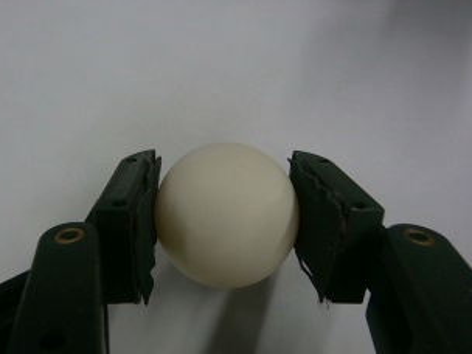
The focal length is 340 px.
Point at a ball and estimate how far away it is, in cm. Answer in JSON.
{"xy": [225, 211], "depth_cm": 7.0}
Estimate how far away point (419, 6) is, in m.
0.185
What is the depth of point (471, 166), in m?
0.135
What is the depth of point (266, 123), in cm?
14.8
